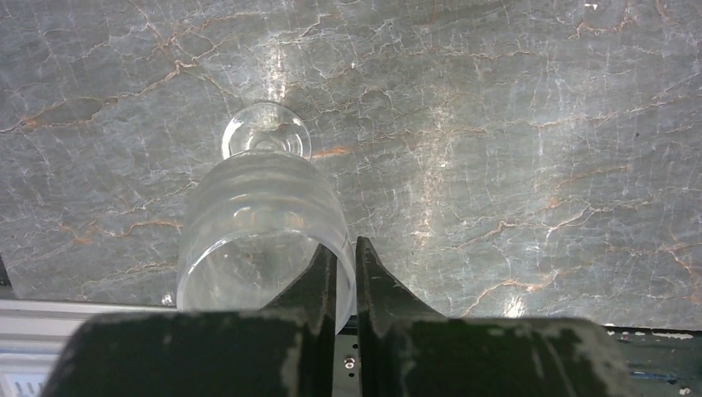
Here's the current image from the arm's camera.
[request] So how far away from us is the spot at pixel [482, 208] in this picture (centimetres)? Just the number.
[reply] 31.0
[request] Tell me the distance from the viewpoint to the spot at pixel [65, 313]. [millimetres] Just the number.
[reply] 332
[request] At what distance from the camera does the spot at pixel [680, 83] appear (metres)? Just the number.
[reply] 0.275
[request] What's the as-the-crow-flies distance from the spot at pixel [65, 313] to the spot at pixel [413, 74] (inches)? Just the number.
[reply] 15.0
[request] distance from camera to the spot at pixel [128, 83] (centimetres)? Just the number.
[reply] 25.6
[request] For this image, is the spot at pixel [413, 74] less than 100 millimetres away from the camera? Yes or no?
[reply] No.
